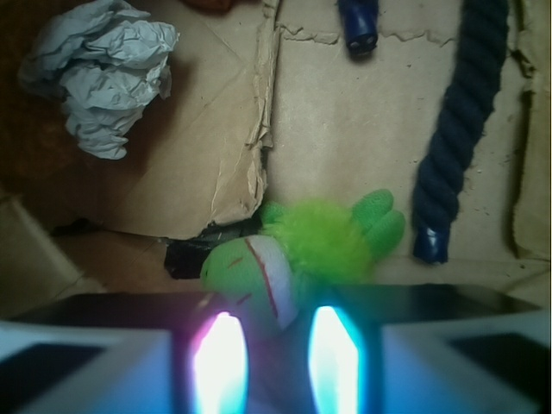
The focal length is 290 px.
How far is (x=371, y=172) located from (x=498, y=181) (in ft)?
0.169

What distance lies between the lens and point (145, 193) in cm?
13.5

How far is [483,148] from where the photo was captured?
4.33 inches

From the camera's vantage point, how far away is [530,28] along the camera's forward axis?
0.316 feet

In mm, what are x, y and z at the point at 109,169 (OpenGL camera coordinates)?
(-75, 20, -138)

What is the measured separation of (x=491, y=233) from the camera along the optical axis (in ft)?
0.360

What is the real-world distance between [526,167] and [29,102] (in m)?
0.202

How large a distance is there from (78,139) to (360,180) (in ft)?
0.387

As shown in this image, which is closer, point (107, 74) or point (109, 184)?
point (107, 74)

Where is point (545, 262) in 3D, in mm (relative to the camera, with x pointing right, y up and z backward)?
(117, -22, -105)

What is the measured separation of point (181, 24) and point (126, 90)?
0.052 m

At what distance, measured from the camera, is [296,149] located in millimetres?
124

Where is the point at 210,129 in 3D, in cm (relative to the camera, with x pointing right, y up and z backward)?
(-2.4, 3.7, -13.0)

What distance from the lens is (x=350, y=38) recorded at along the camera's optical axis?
10.8 centimetres

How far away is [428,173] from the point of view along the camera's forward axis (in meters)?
0.110

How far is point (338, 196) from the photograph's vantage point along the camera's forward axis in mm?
121

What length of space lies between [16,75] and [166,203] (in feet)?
0.256

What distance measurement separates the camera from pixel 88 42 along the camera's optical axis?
0.095m

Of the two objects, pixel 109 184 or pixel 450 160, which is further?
pixel 109 184

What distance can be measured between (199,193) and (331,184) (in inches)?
2.32
